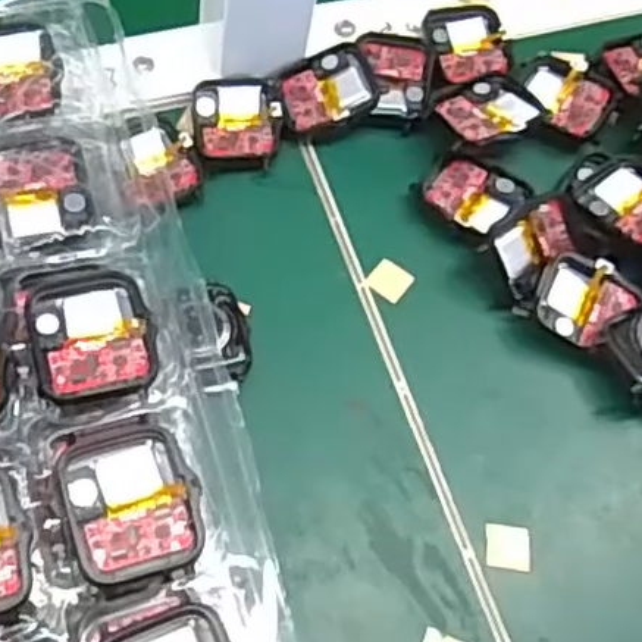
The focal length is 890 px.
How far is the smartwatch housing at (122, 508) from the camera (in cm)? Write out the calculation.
Edges: (112, 438), (151, 576)
Actual size ~ 4.2 cm
Size in pixels = sqrt((151 - 112)**2 + (576 - 438)**2) = 143 px
Distance = focal length * actual size / size in pixels = 890 * 4.2 / 143 = 26.1 cm
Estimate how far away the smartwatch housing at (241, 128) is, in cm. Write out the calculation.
Edges: (190, 122), (283, 122)
Actual size ~ 4.1 cm
Size in pixels = 283 - 190 = 93 px
Distance = focal length * actual size / size in pixels = 890 * 4.1 / 93 = 39.2 cm
